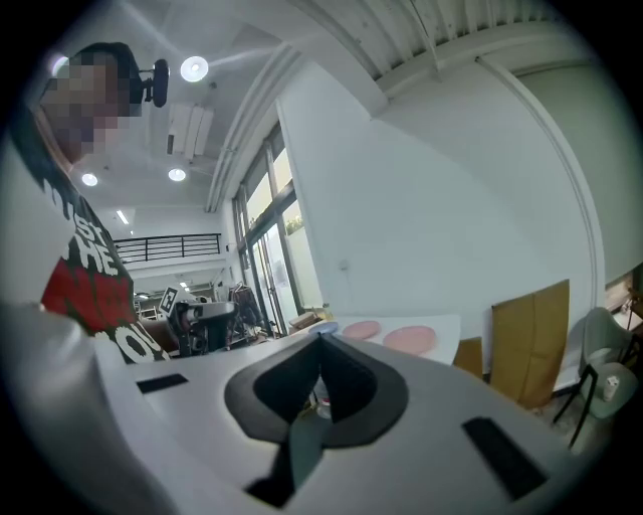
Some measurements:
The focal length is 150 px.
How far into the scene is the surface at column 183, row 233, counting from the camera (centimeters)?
420.4cm
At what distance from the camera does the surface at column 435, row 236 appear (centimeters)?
86.4cm
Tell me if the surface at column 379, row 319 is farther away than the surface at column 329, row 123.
No
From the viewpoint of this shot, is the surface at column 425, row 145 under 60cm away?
No
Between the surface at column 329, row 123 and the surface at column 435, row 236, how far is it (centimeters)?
155.1cm
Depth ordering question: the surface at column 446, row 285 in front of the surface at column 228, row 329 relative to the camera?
No
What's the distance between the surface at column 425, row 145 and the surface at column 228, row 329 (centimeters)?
142.5cm
